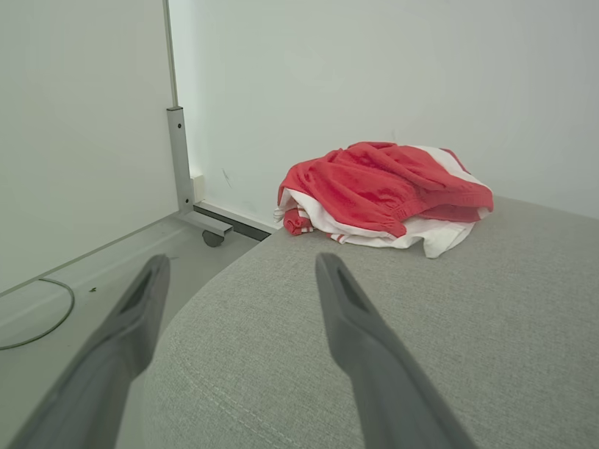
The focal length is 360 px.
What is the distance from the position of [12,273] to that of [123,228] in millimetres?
273

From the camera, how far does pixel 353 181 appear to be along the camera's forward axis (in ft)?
1.402

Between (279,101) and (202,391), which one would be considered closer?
(202,391)

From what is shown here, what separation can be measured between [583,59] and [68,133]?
90.1 centimetres

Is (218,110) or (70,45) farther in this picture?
(218,110)

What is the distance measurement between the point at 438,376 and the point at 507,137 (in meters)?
0.558

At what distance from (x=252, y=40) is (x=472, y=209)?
0.648 metres

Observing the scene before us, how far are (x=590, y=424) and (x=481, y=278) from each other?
0.141 meters

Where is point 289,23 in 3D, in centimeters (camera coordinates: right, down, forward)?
(-2.2, -42.6, 79.4)

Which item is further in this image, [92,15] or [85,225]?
[85,225]

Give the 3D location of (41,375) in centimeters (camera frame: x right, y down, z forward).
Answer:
(-45.8, 27.0, 54.9)

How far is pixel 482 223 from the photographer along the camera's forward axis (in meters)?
0.448

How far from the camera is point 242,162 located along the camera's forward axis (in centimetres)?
97.5

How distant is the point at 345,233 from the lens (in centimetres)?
40.9

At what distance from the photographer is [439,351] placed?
0.278 meters

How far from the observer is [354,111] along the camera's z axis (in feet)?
2.603

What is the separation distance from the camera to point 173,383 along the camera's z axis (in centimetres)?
26.8

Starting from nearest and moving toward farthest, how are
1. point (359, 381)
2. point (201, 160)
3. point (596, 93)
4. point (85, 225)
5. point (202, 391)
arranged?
point (359, 381)
point (202, 391)
point (596, 93)
point (85, 225)
point (201, 160)

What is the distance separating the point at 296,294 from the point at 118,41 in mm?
725

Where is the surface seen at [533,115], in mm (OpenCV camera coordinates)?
(380, -178, 658)

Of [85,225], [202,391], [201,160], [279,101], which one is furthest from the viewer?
[201,160]

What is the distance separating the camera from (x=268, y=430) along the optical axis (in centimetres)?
23.4

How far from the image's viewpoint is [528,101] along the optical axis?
655 millimetres
